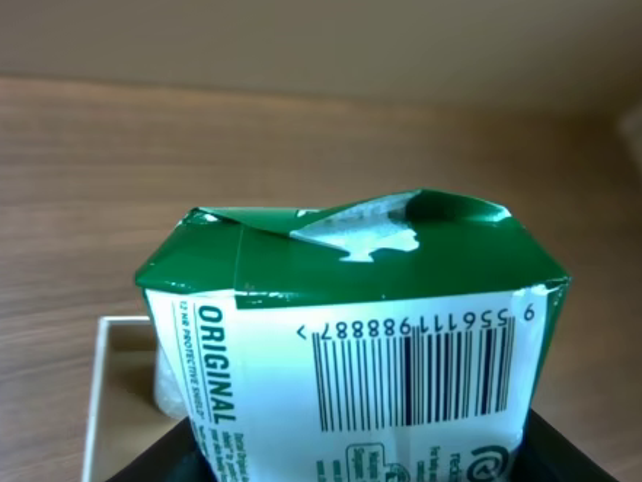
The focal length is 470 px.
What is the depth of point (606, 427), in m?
0.560
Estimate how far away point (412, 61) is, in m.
0.569
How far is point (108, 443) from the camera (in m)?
0.356
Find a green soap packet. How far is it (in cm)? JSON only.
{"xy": [354, 318], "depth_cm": 5.6}
